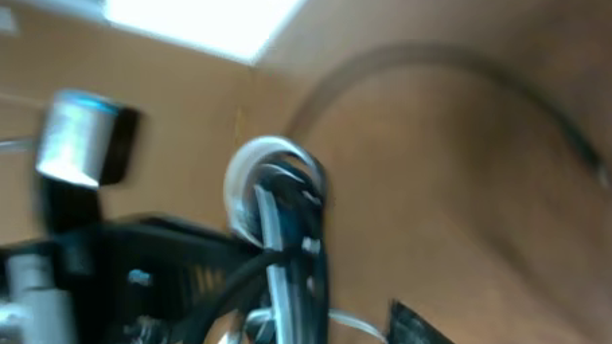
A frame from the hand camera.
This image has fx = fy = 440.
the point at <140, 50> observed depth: 38.3 in
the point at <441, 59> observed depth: 16.1 in
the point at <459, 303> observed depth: 13.1 in
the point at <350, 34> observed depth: 23.3 in
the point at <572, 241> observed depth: 10.5 in
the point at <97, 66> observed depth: 36.6 in
